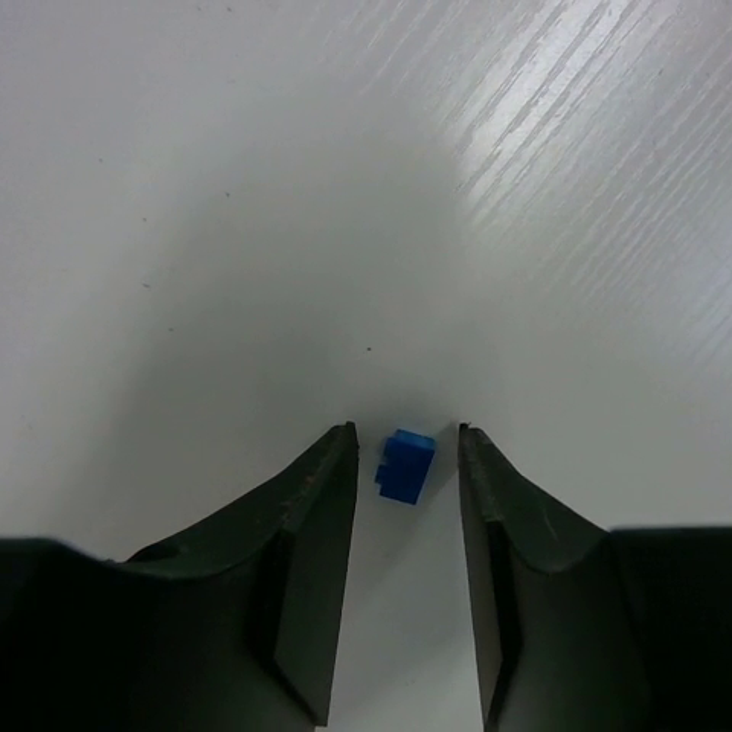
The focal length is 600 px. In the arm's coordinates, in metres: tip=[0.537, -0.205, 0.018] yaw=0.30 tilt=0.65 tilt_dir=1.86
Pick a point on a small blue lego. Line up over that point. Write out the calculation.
Small blue lego: pixel (407, 465)
Spot straight below the gripper: (405, 440)
Gap right in the image ≈ 0.001 m
Gap up in the image ≈ -0.004 m
Image right, in the arm's axes = (cos(yaw), sin(yaw)) = (cos(0.30), sin(0.30)) = (0.955, 0.296)
Image up, in the arm's axes = (-sin(yaw), cos(yaw)) = (-0.296, 0.955)
Move = gap right × image right + gap up × image up = 0.001 × (0.955, 0.296) + (-0.004) × (-0.296, 0.955) = (0.002, -0.004) m
Target = tip + move = (0.537, -0.205) + (0.002, -0.004) = (0.539, -0.209) m
Length of the move = √(0.002² + (-0.004)²) = 0.004 m
Lined up before the move (within 0.02 m)? 0.004 < 0.02, so yes
